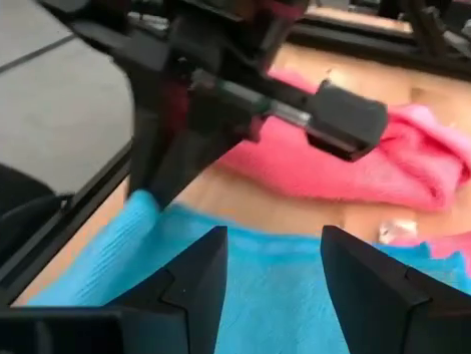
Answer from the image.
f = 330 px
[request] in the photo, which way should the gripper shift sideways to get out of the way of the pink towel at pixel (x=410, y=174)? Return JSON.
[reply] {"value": "left"}
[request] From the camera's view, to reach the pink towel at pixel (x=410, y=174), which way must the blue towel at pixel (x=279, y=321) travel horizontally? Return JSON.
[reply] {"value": "right"}
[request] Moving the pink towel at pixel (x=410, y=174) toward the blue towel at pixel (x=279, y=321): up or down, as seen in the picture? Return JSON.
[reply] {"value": "down"}
